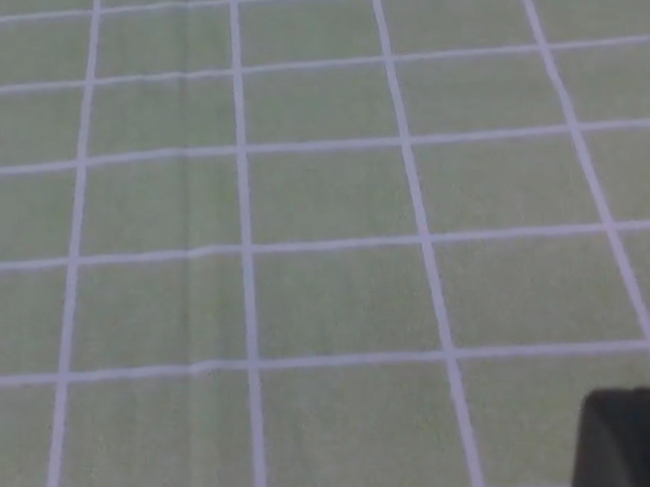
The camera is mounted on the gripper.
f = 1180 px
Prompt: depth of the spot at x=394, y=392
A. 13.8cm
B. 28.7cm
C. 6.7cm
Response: B. 28.7cm

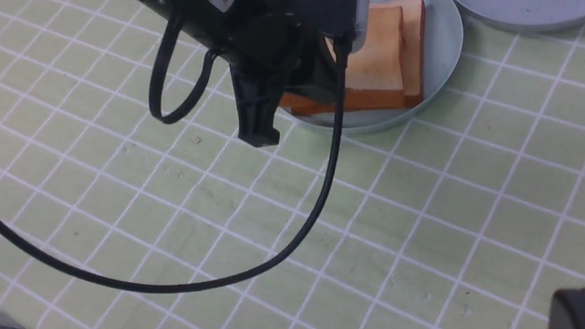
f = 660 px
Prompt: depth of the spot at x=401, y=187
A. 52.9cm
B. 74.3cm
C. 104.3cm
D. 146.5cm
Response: A. 52.9cm

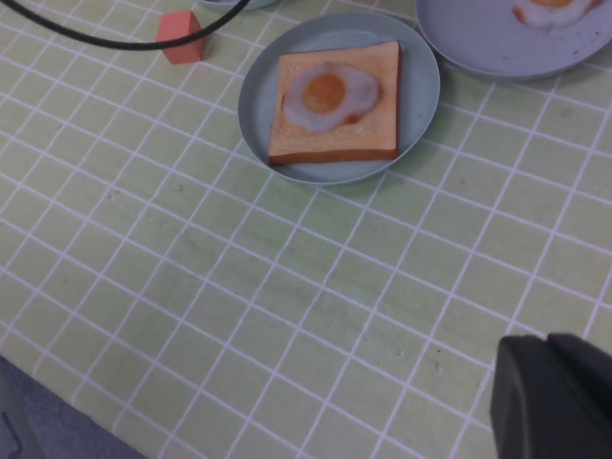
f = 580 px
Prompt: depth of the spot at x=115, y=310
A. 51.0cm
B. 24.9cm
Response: A. 51.0cm

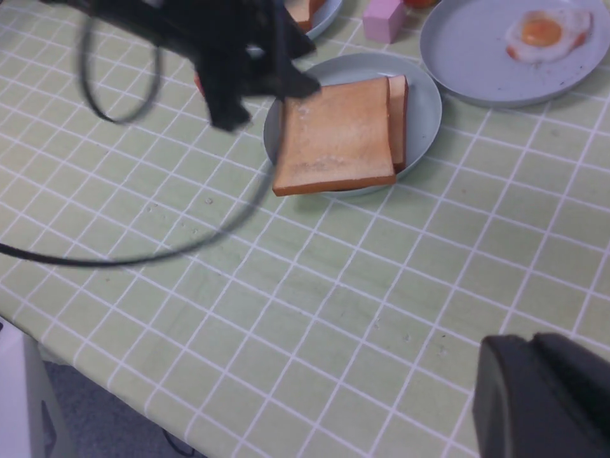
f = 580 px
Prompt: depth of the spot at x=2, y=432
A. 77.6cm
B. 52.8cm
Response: B. 52.8cm

